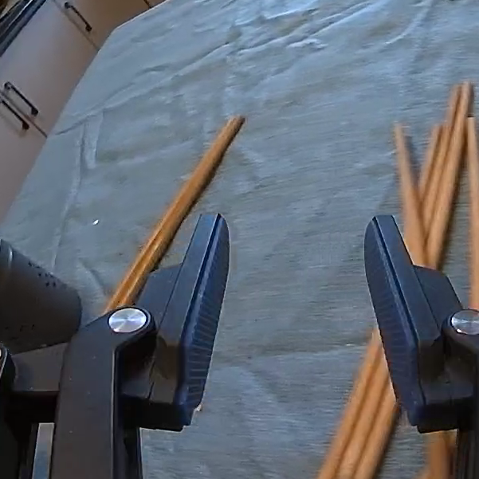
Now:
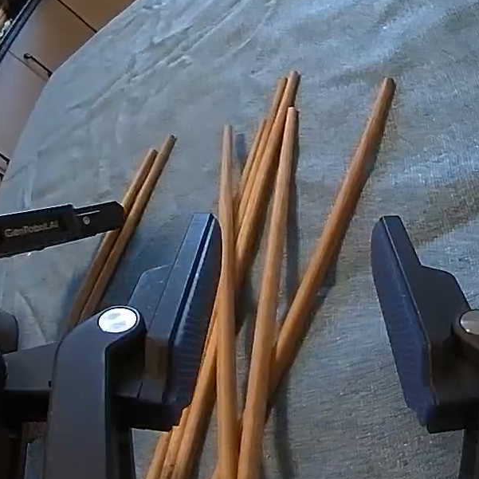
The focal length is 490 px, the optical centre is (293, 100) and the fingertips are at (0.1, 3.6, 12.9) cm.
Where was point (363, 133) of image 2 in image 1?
out of view
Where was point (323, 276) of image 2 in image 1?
out of view
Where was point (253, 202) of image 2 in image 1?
[442, 208]
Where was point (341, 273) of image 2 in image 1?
out of view
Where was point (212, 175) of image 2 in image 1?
[372, 173]
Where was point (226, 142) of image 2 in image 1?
[400, 141]
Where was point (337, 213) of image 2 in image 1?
out of view
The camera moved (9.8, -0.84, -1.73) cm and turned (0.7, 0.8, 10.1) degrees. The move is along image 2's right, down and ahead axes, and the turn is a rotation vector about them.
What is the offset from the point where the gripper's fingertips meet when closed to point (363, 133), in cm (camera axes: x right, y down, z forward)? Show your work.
Same point in image 1: out of view, so can't triangulate
Depth ≈ 22.9 cm
Right of the camera = (x − centre x) × depth ÷ focal length = (363 − 293) × 22.9 ÷ 490 = 3.3 cm
Down from the camera = (y − centre y) × depth ÷ focal length = (133 − 100) × 22.9 ÷ 490 = 1.5 cm
Offset = (right, down, depth) − fingertips = (3.3, 1.5, 22.9) − (0.1, 3.6, 12.9) = (3.2, -2.1, 10.0) cm
Would closing now pinch that exact spot? no
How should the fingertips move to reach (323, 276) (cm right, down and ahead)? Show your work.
Same point in image 1: out of view, so can't triangulate
Depth ≈ 19.4 cm
Right of the camera ≈ 1.2 cm
Down from the camera ≈ 7.3 cm
Offset = (right, down, depth) − fingertips = (1.2, 7.3, 19.4) − (0.1, 3.6, 12.9) = (1.1, 3.7, 6.5) cm
Would closing now pinch that exact spot? no
